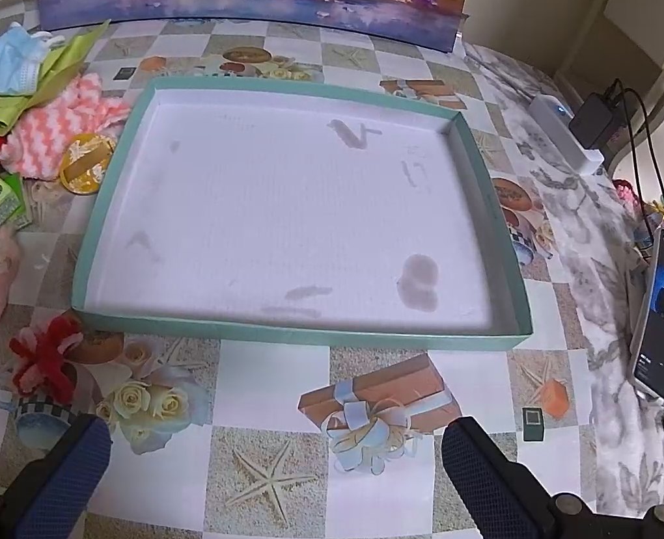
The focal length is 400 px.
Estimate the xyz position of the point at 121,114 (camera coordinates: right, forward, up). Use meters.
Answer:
(-0.176, 0.293, 0.139)

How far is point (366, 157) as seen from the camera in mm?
335

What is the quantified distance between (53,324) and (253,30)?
418mm

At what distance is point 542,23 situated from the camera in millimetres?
521

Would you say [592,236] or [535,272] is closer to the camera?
[535,272]

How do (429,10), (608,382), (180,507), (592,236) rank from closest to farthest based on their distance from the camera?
1. (180,507)
2. (608,382)
3. (592,236)
4. (429,10)

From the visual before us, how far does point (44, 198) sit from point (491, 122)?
459 mm

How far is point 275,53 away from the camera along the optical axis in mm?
405

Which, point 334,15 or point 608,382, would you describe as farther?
point 334,15

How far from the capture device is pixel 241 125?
0.328 m

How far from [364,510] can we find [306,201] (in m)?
0.214

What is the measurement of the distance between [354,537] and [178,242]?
0.714ft

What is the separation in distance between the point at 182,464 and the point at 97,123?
279 mm

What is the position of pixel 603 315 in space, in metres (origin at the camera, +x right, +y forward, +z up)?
(0.258, 0.313, -0.036)

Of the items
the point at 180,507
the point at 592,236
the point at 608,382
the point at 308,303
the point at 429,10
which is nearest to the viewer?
the point at 180,507

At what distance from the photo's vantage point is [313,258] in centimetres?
27.2

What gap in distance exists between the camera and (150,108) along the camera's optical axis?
0.308 m

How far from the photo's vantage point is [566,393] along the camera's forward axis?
0.263m

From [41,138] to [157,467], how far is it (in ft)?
0.864

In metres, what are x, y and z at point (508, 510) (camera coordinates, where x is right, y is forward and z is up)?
(0.040, 0.069, -0.050)

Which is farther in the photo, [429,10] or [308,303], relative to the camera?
[429,10]

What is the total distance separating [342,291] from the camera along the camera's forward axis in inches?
10.38

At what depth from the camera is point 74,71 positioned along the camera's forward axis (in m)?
0.254
